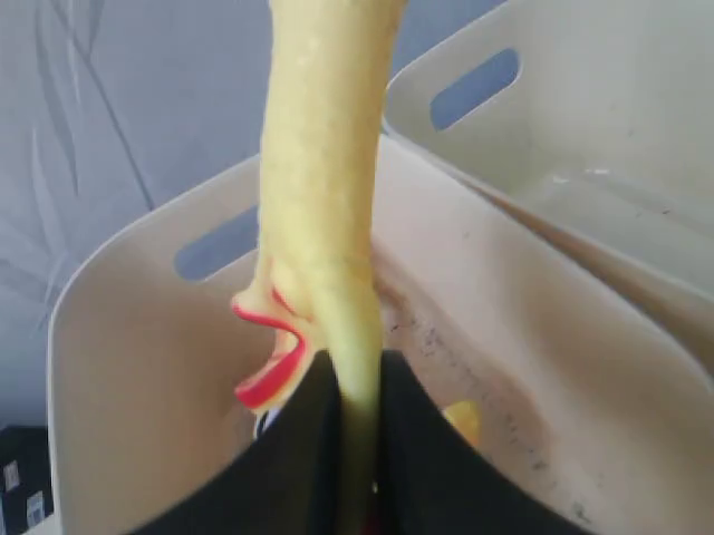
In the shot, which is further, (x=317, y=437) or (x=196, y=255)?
(x=196, y=255)

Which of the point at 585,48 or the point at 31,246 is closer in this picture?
the point at 585,48

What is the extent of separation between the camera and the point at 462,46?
33.5 centimetres

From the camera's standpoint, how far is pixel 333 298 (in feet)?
0.36

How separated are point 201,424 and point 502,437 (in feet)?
0.56

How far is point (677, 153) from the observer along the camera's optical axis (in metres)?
0.35

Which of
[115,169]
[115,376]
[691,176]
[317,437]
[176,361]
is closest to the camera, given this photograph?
[317,437]

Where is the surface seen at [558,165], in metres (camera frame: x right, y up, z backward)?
(0.150, 0.057, -0.410)

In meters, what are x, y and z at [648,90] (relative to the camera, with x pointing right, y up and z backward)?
(0.182, 0.095, -0.346)

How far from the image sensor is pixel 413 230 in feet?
0.92

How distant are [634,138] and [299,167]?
0.33 meters

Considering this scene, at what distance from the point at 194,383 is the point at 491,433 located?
0.17 m

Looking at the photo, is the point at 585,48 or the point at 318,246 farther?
the point at 585,48

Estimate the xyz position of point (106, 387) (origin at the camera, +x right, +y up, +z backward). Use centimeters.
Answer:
(-10.7, -6.2, -23.9)

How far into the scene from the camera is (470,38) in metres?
0.34

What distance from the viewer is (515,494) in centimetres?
6.8

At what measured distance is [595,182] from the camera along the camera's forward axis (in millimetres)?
401

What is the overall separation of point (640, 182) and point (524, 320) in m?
0.22

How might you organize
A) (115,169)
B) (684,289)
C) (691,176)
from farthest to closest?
(115,169)
(691,176)
(684,289)

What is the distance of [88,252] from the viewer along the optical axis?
422 mm

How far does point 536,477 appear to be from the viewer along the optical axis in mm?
277

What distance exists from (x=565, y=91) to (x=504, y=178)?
0.229 feet

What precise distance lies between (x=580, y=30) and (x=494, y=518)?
0.36 metres
